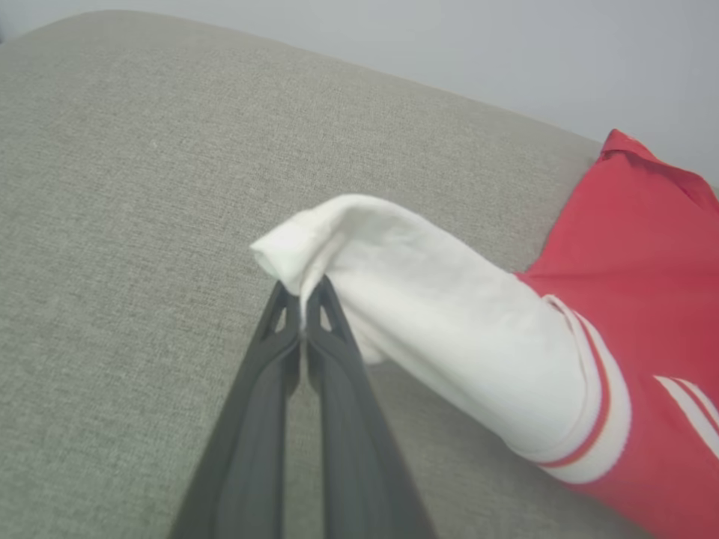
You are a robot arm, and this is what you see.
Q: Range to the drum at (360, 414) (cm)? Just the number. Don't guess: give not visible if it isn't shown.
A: not visible
Q: Give the pixel coordinates of the white sleeve. Don't guess: give not visible if it isn't shown.
A: (440, 329)
Q: Where along the depth axis is pixel (368, 400), counting from the camera (cm)? Just the number.
A: 7
Q: What distance separates pixel (472, 281) from the camera (cm)? Just the number.
A: 12
